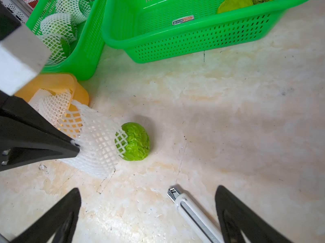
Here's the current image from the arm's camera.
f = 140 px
(1) Side of the knife @ <191, 208> with respect to the end effector: left or right?
Solution: right
(2) Side of the custard apple @ <137, 143> with respect to the end effector: left or right?
Solution: left
(3) In this wrist-cam shot, should you move up or down to point straight at the knife @ <191, 208>?
Solution: down
(4) How far must you still advance to be level with the custard apple @ <137, 143> (mm)? A rough figure will do.
Solution: 131
(5) Distance from the jaw tips to the knife @ <191, 208> along the approach axis (mm)? A rough figure will do.
Solution: 73
